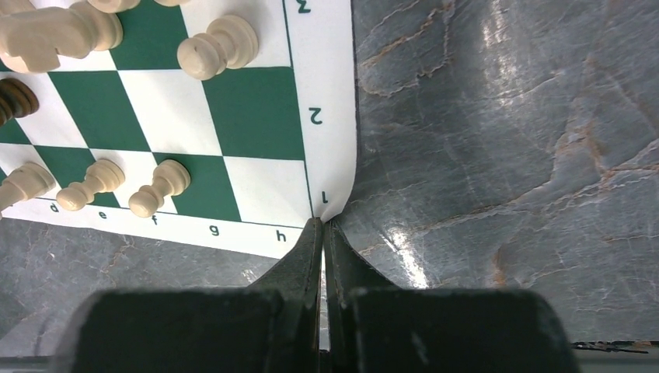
The range from the camera to the spot at pixel [193, 97] is 13 centimeters.
distance from the spot at pixel [165, 234] to the spot at pixel [81, 92] is roughly 8 centimeters
Measured from the camera, the spot at pixel [165, 234] is 19 centimeters away.
From the look of it, the spot at pixel [639, 353] is 15 centimeters from the camera.
